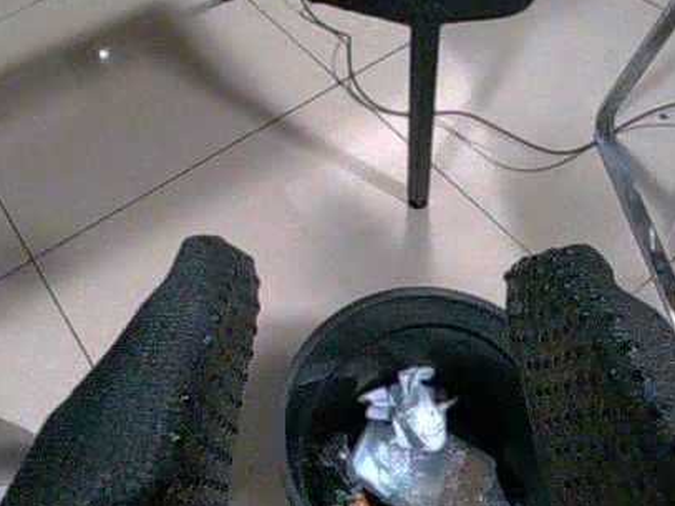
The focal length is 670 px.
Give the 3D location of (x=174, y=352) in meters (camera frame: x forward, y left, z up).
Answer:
(0.071, 0.017, -0.010)

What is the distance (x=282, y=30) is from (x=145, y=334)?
3.647 ft

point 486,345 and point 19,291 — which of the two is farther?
point 19,291

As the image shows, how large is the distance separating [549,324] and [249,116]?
3.186ft

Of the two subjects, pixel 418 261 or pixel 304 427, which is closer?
pixel 304 427

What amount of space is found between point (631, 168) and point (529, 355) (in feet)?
3.06

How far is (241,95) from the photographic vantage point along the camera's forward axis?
104.5 centimetres

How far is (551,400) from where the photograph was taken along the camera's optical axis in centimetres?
8.8

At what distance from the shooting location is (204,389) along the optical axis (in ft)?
0.23

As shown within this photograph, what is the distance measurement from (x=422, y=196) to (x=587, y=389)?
2.741 ft

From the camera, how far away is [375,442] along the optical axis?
2.296ft

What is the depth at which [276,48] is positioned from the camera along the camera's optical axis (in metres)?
1.09

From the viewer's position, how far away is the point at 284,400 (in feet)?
1.84

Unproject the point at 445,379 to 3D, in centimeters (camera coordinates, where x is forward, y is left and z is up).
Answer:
(70.7, -11.2, -13.0)

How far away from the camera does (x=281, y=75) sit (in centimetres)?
106.3

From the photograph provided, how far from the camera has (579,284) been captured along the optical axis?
3.36 inches

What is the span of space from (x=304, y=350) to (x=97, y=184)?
1.792 ft

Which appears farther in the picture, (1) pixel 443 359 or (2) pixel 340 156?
(2) pixel 340 156

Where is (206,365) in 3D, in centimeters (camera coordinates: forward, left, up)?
(7.2, 1.4, -1.2)

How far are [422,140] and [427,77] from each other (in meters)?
0.10

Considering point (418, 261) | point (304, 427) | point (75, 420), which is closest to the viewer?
point (75, 420)

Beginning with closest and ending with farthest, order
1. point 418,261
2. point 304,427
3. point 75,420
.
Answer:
1. point 75,420
2. point 304,427
3. point 418,261

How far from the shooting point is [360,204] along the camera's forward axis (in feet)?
3.04
